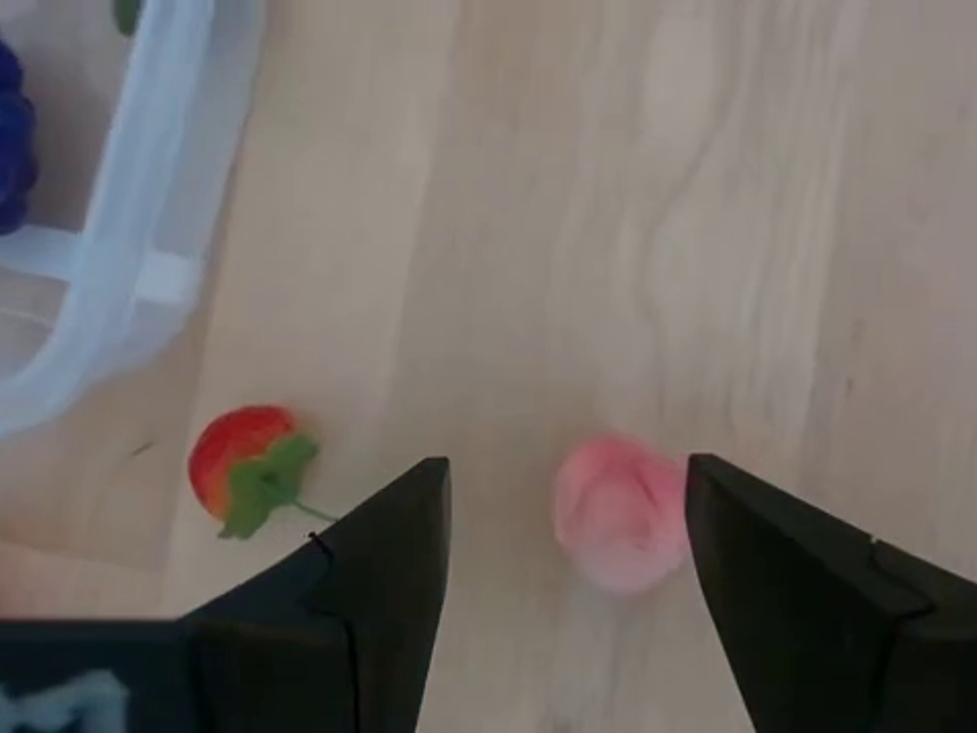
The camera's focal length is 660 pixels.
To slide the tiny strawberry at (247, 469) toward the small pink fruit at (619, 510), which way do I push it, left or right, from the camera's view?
Right

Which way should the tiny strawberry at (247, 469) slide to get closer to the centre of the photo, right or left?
Right

